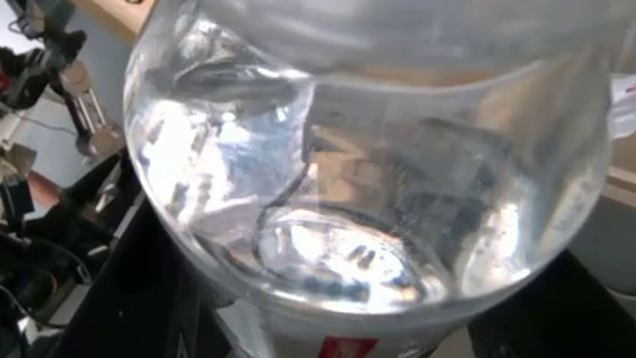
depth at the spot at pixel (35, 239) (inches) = 20.4
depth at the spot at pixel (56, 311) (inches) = 20.9
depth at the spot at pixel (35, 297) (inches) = 20.1
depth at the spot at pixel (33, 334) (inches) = 20.3
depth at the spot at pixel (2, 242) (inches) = 19.7
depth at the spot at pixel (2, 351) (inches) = 19.6
